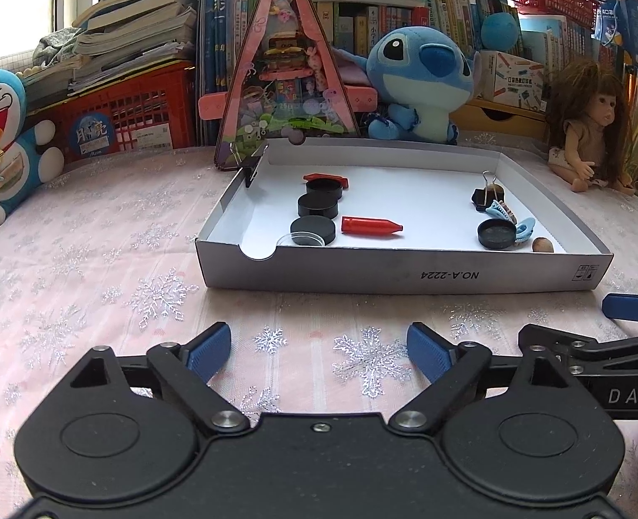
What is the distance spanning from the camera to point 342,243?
230mm

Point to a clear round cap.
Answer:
(284, 241)

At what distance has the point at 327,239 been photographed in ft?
0.740

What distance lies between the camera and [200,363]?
11.2 centimetres

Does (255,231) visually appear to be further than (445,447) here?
Yes

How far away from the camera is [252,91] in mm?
333

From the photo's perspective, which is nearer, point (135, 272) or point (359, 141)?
point (135, 272)

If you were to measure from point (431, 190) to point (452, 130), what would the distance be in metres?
0.117

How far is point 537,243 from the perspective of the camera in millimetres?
214

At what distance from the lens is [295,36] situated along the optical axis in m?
0.295

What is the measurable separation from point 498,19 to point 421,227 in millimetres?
463

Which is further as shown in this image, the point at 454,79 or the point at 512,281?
the point at 454,79

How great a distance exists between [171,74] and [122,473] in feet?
1.557

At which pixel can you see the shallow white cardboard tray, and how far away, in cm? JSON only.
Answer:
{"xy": [407, 278], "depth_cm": 17.7}

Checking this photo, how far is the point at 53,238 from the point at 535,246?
0.461 m

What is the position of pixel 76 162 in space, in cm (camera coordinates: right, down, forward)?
(-42.7, -16.8, 40.7)

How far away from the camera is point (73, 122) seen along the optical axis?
372 millimetres

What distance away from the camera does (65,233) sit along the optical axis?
0.245 meters

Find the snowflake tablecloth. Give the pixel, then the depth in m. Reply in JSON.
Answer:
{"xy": [114, 257], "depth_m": 0.214}

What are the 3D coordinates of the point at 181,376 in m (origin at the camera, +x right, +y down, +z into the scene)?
(-0.038, 0.032, 0.076)
